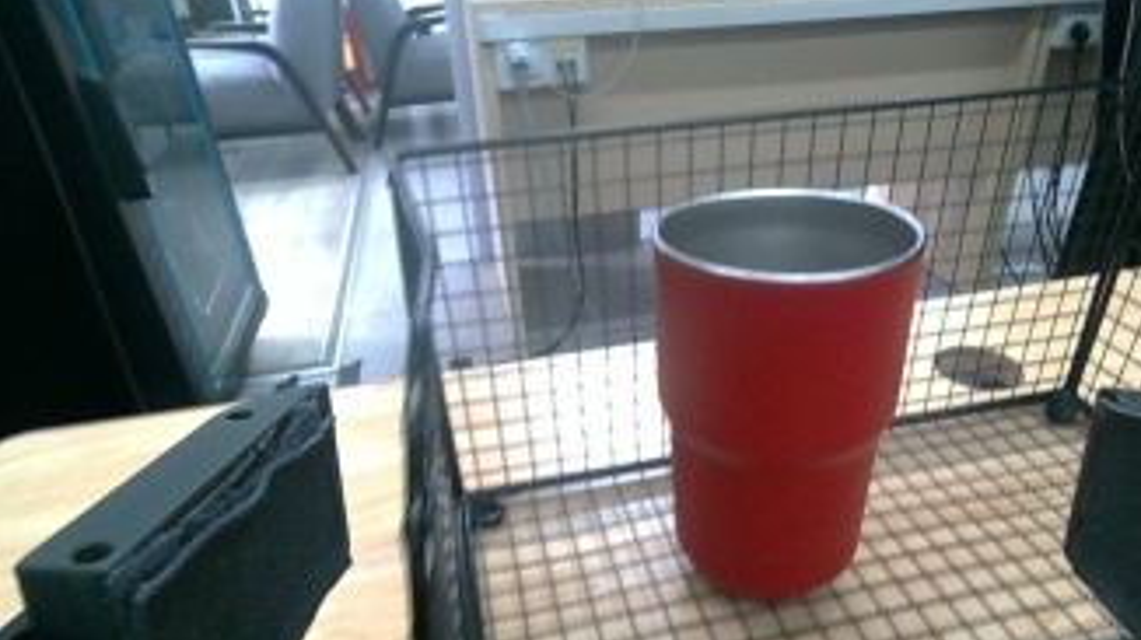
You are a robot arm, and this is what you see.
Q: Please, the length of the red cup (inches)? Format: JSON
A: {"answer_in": 5.8}
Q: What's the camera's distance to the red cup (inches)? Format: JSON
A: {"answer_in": 8.9}
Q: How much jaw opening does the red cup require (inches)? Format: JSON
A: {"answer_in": 3.0}
